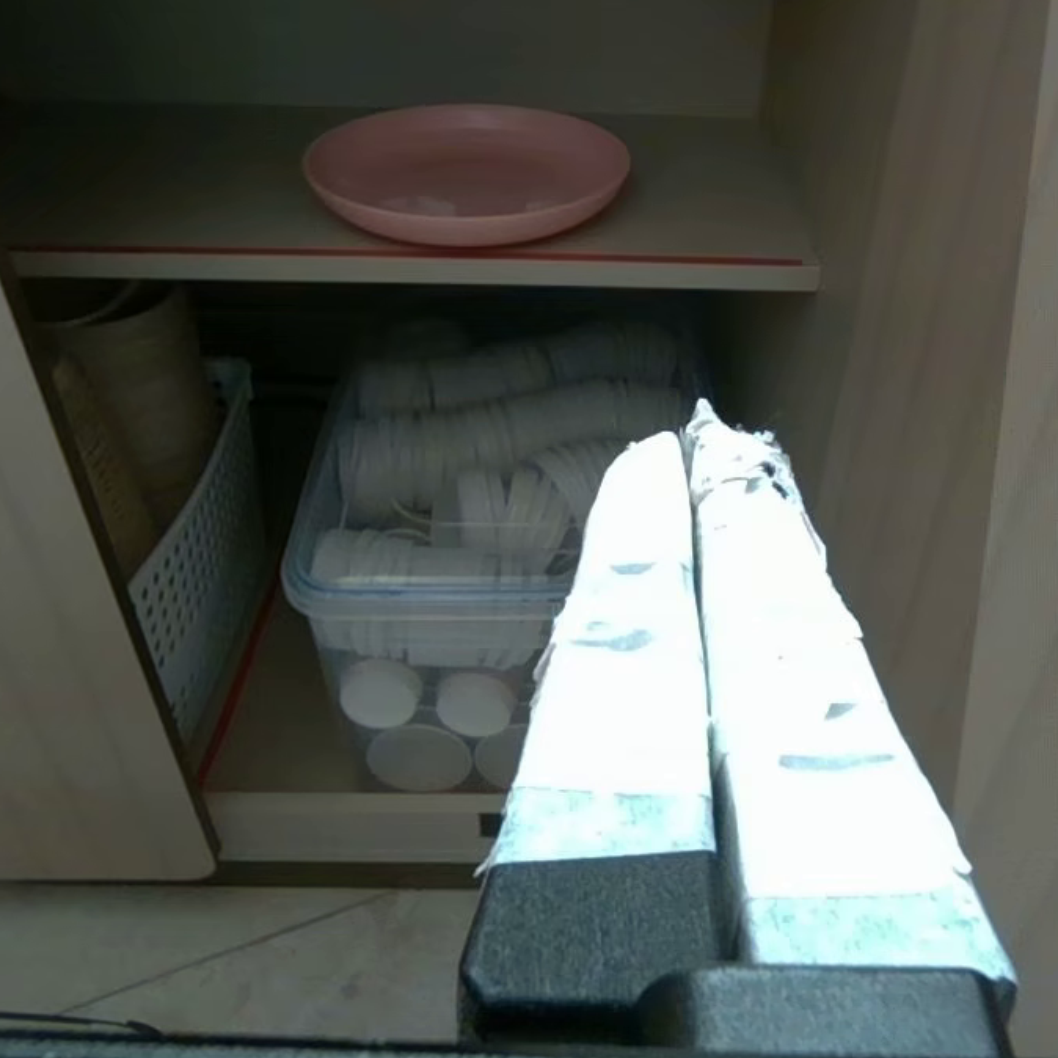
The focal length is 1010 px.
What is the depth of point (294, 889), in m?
0.81
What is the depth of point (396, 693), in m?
0.72
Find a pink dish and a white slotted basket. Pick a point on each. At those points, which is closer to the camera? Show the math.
Pink dish: at (437, 175), depth ≈ 66.0 cm
White slotted basket: at (200, 578), depth ≈ 78.7 cm
Compare the depths: 66.0 < 78.7
Closer to the camera: pink dish
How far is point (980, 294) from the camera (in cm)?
36.2
